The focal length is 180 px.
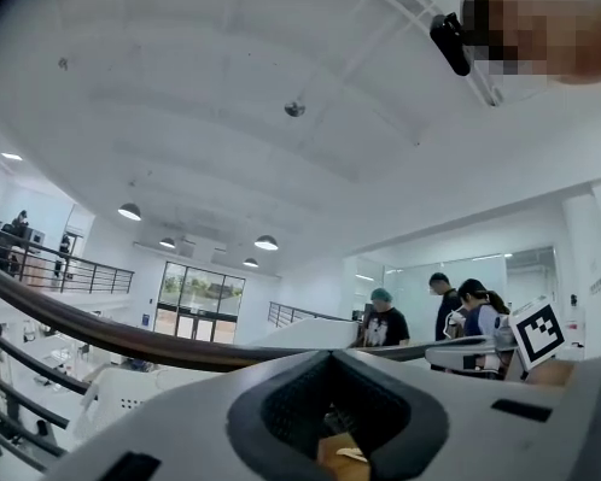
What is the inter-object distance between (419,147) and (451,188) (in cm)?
93.8

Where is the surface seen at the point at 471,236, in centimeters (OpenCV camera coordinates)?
(317.0, -16.6, 257.0)

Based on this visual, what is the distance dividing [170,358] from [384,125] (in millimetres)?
3075

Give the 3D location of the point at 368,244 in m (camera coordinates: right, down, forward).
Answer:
(1.035, 0.042, 2.663)

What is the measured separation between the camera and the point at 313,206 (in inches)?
178.28

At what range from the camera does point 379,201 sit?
2.689 metres

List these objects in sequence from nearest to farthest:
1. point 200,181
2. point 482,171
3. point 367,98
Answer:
point 482,171, point 367,98, point 200,181

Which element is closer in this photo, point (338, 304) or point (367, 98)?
point (367, 98)

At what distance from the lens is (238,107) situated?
2.485 meters

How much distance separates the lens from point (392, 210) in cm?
236.5

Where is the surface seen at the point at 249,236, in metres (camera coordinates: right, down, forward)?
(-1.784, -0.141, 6.394)

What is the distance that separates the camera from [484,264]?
2263mm

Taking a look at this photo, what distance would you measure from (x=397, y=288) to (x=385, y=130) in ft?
11.416

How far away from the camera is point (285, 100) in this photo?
7.484 feet

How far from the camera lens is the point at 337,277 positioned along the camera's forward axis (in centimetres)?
372.9

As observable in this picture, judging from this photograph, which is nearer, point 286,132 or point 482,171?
point 482,171

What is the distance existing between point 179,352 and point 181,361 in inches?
0.91

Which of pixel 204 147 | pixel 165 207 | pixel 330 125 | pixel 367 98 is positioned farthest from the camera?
pixel 165 207

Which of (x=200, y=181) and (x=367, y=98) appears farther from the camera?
(x=200, y=181)

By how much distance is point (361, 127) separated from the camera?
2.382 m

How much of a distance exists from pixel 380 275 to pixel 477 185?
335.5 cm

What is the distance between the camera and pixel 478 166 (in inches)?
51.19

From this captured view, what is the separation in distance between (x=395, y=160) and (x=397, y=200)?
2.465 ft
